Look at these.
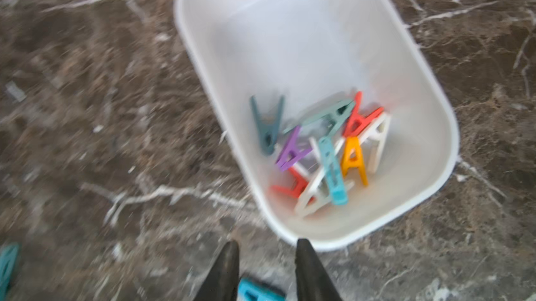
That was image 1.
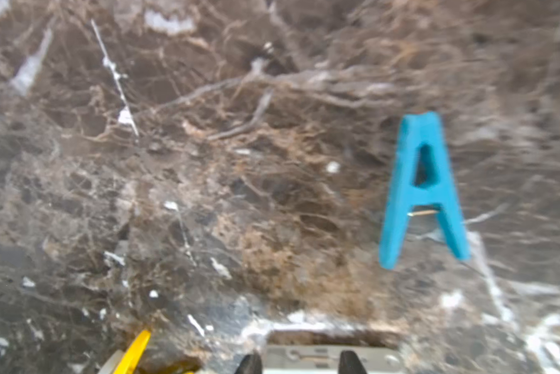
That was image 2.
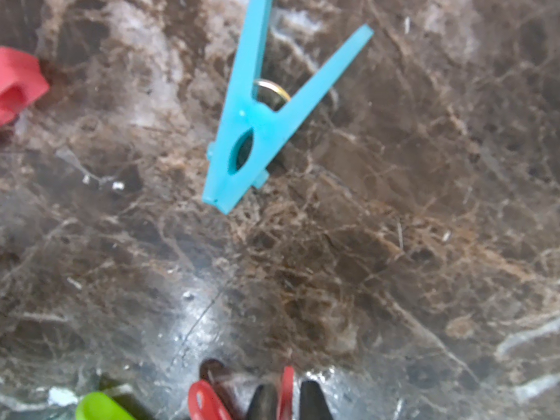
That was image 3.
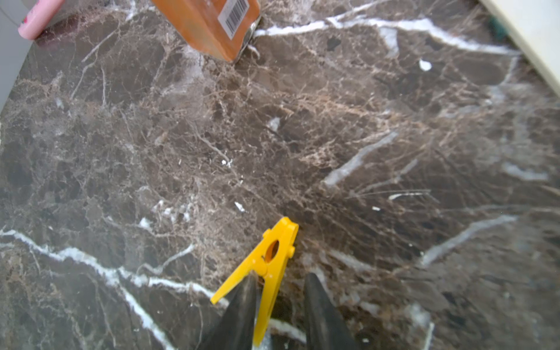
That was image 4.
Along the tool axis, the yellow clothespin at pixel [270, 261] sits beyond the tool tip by 0.005 metres.
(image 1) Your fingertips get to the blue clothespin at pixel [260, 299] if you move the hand 0.006 metres left, 0.137 metres down and 0.053 metres forward.
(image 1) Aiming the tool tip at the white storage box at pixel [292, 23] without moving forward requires 0.027 metres right and 0.080 metres up.
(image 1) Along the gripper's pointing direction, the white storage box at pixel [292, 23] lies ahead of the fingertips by 0.206 metres.
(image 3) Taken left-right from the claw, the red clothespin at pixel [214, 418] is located 0.023 metres left.
